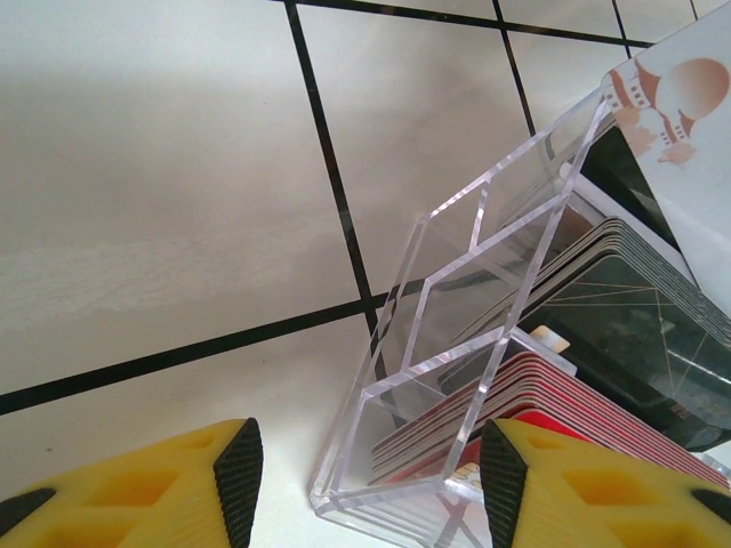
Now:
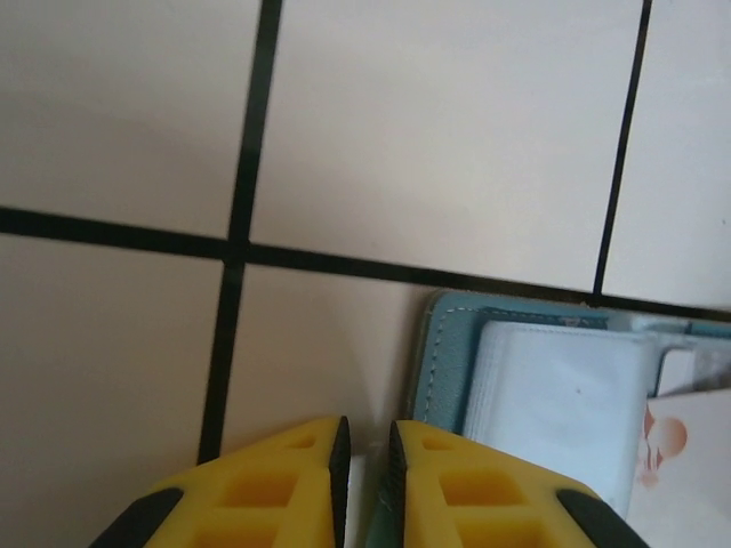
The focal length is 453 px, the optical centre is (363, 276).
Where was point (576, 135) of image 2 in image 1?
out of view
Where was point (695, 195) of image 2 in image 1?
out of view
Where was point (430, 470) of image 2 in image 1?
on the gripper
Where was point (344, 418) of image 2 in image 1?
on the gripper
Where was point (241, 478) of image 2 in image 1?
on the gripper
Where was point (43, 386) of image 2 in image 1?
out of view
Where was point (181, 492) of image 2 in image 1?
on the gripper
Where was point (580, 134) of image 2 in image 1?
out of view
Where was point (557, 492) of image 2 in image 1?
on the gripper
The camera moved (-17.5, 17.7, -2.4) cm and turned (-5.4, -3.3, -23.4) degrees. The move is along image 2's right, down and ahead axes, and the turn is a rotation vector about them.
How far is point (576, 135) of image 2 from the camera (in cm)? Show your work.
Same point in image 1: out of view, so can't triangulate
Depth by eye ~ 11.5 cm
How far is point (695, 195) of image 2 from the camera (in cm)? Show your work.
Same point in image 1: out of view, so can't triangulate
Depth by eye ~ 14.2 cm
